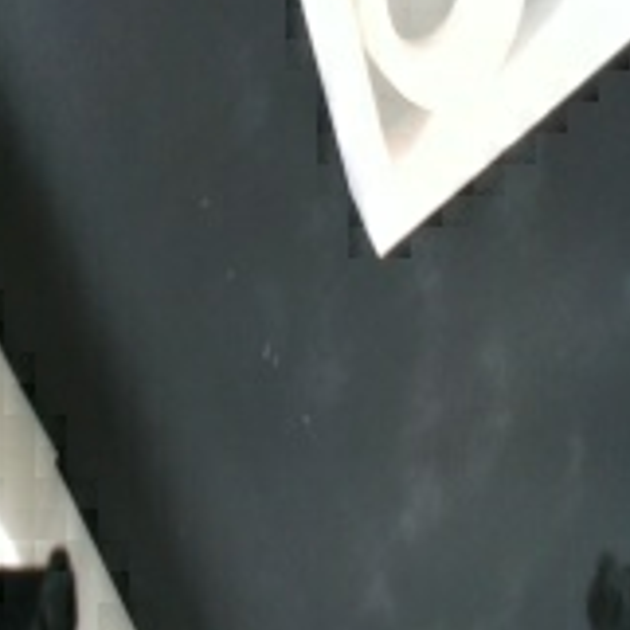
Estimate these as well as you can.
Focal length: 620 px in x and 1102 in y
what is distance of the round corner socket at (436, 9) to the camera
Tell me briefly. Roughly 145 mm from the viewpoint.
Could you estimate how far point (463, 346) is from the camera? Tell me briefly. Around 171 mm.
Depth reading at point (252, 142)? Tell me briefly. 152 mm from the camera.
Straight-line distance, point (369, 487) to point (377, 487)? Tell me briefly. 2 mm
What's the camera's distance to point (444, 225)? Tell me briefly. Approximately 163 mm.
